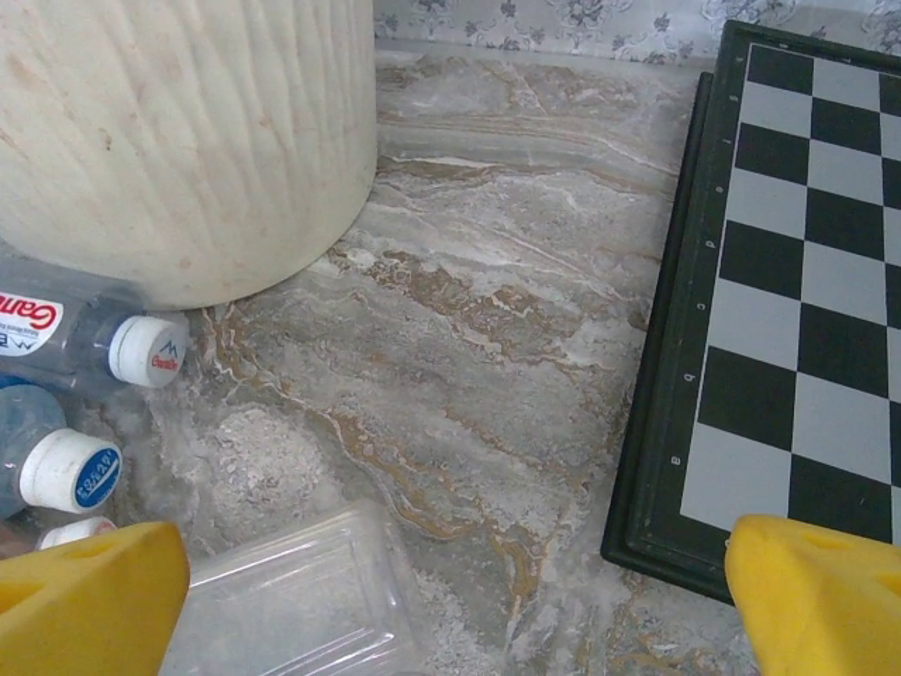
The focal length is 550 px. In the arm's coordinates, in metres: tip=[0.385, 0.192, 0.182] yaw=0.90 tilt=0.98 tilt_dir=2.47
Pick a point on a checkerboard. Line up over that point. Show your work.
Checkerboard: at (770, 416)
Going straight down, the gripper lands at: (457, 618)
Offset right in the image ≈ 0.136 m
Offset up in the image ≈ 0.073 m
Image right, in the arm's axes = (cos(yaw), sin(yaw)) = (cos(0.90), sin(0.90)) = (0.622, 0.783)
Image up, in the arm's axes = (-sin(yaw), cos(yaw)) = (-0.783, 0.622)
Move = offset right × image right + offset up × image up = 0.136 × (0.622, 0.783) + 0.073 × (-0.783, 0.622) = (0.027, 0.152) m
Goal = tip + move = (0.385, 0.192) + (0.027, 0.152) = (0.412, 0.344) m
Distance to move = √(0.027² + 0.152²) = 0.154 m
Lined up to begin with (within 0.02 m)? 0.154 ≥ 0.02, so no
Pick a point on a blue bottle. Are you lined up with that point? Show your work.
Blue bottle: at (58, 468)
Going straight down, the gripper lands at: (457, 618)
Offset right in the image ≈ -0.153 m
Offset up in the image ≈ 0.050 m
Image right, in the arm's axes = (cos(yaw), sin(yaw)) = (cos(0.90), sin(0.90)) = (0.622, 0.783)
Image up, in the arm's axes = (-sin(yaw), cos(yaw)) = (-0.783, 0.622)
Move = offset right × image right + offset up × image up = -0.153 × (0.622, 0.783) + 0.050 × (-0.783, 0.622) = (-0.134, -0.089) m
Goal = tip + move = (0.385, 0.192) + (-0.134, -0.089) = (0.251, 0.103) m
Distance to move = √((-0.134)² + (-0.089)²) = 0.161 m
Lined up (within 0.02 m)? 0.161 ≥ 0.02, so no
